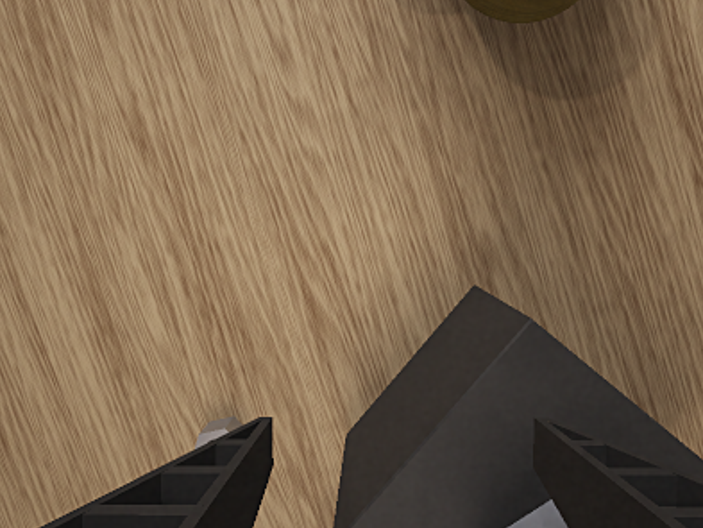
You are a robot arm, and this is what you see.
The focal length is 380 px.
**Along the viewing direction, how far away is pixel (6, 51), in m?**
0.208 metres.

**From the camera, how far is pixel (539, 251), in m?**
0.200 metres.

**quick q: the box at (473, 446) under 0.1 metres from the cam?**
Nope.

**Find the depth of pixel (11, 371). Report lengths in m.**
0.226 metres.

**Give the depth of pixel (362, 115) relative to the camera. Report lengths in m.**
0.199 metres.

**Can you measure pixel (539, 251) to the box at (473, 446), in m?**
0.113 metres.

